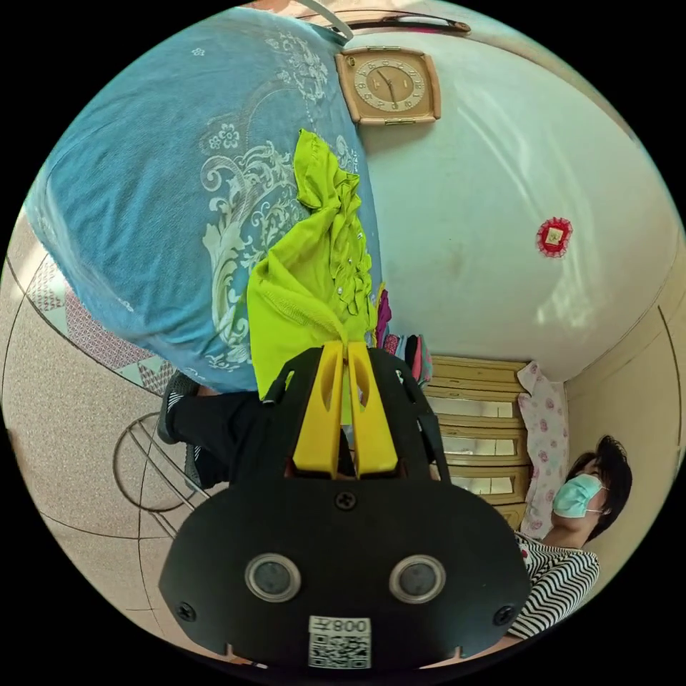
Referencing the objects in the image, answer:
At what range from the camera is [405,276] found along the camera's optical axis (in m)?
1.352

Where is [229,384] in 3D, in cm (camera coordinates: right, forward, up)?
(-21.6, 34.0, -6.6)

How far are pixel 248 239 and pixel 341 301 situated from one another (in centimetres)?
41.9

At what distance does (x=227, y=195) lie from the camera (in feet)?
0.596

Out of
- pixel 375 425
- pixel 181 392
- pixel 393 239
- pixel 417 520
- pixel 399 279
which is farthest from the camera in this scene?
pixel 399 279

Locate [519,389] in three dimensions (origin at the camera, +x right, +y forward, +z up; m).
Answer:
(1.922, 1.678, -0.449)

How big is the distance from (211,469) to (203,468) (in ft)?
0.117

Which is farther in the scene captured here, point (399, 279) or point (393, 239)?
point (399, 279)

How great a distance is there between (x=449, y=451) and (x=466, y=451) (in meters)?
0.182

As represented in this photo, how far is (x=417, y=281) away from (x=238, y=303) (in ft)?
4.519

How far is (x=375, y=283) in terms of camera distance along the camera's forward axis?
3.809ft

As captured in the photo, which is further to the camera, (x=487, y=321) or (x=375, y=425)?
(x=487, y=321)

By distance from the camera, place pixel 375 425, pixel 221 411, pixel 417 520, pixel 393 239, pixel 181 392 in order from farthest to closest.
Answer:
1. pixel 393 239
2. pixel 181 392
3. pixel 221 411
4. pixel 375 425
5. pixel 417 520

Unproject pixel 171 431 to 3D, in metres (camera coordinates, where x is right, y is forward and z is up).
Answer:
(-0.513, 0.431, -0.244)

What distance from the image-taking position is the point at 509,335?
1.551 metres

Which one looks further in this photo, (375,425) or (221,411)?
(221,411)

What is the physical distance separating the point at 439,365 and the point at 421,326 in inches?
22.41

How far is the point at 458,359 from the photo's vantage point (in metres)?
2.045

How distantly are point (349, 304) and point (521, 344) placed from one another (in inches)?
80.04

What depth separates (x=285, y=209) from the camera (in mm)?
301

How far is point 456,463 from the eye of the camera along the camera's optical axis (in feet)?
5.184

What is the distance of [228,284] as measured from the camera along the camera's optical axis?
0.219 metres

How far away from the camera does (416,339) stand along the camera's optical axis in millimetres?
1716
